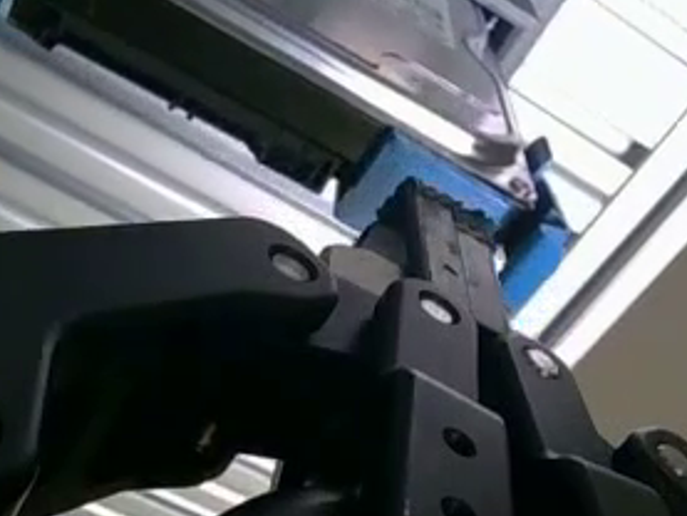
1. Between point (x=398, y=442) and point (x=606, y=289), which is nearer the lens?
Point (x=398, y=442).
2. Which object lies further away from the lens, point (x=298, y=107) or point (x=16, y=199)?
Point (x=16, y=199).
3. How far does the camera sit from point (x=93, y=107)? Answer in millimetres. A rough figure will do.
341 mm.
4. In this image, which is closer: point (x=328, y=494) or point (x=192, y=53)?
Point (x=328, y=494).
